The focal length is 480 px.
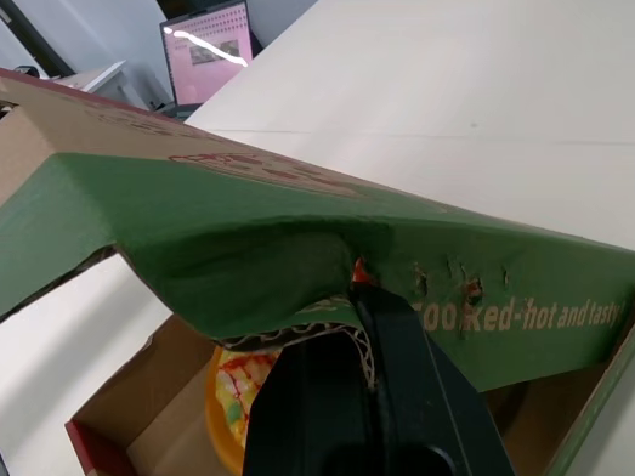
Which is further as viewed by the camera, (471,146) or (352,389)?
(471,146)

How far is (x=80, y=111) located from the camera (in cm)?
14.2

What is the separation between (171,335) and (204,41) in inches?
36.70

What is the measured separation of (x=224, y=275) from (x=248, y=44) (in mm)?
1024

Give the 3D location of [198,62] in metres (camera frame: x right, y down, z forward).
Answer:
(-0.283, -0.415, 1.125)

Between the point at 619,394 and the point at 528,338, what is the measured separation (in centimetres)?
9.0

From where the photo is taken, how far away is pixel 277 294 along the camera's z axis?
68 millimetres

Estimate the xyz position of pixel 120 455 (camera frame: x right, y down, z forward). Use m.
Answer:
(-0.122, 0.135, 0.285)

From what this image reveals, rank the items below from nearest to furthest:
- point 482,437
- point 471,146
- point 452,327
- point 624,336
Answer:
point 482,437, point 452,327, point 624,336, point 471,146

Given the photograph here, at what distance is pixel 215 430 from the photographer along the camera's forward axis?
0.261m

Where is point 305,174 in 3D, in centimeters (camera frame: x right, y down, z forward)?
(-0.3, -1.6, 12.2)

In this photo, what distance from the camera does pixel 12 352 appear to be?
1.585 ft

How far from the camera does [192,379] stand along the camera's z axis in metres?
0.315

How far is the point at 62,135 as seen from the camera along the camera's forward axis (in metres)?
0.112

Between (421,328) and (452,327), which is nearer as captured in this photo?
(421,328)

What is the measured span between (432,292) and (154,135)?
0.275 feet

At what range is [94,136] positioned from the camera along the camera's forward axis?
0.117m

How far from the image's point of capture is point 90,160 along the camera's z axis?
0.308 ft

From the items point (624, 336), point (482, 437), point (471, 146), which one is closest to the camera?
point (482, 437)

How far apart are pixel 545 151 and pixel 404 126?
134 mm

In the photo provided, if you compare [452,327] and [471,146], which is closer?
[452,327]

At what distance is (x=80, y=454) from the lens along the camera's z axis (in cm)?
25.7

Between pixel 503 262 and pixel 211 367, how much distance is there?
221mm
